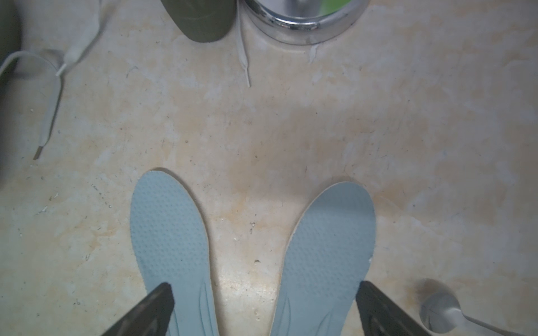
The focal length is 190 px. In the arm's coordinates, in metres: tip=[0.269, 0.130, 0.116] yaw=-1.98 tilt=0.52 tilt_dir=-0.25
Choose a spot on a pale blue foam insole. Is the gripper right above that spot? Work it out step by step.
Pale blue foam insole: at (329, 251)
Where the gripper would land: (276, 233)
Gap right in the picture ≈ 0.055 m
Gap up in the picture ≈ -0.016 m
Picture right, in the arm's axes = (cos(yaw), sin(yaw)) = (cos(-1.98), sin(-1.98)) = (-0.398, -0.917)
Picture up, in the arm's axes = (-sin(yaw), cos(yaw)) = (0.917, -0.398)
Move = gap right × picture right + gap up × picture up = 0.055 × (-0.398, -0.917) + (-0.016) × (0.917, -0.398) = (-0.037, -0.044) m
New position = tip + move = (0.269, 0.130) + (-0.037, -0.044) = (0.232, 0.086) m
Distance to move = √((-0.037)² + (-0.044)²) = 0.057 m
Lined up (within 0.02 m)? 0.057 ≥ 0.02, so no
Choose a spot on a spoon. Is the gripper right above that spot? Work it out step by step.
Spoon: at (441, 314)
Where the gripper would land: (276, 233)
Gap right in the picture ≈ 0.152 m
Gap up in the picture ≈ -0.063 m
Picture right, in the arm's axes = (cos(yaw), sin(yaw)) = (cos(-1.98), sin(-1.98)) = (-0.398, -0.917)
Picture up, in the arm's axes = (-sin(yaw), cos(yaw)) = (0.917, -0.398)
Move = gap right × picture right + gap up × picture up = 0.152 × (-0.398, -0.917) + (-0.063) × (0.917, -0.398) = (-0.118, -0.114) m
New position = tip + move = (0.269, 0.130) + (-0.118, -0.114) = (0.151, 0.016) m
Distance to move = √((-0.118)² + (-0.114)²) = 0.164 m
Lined up (within 0.02 m)? 0.164 ≥ 0.02, so no
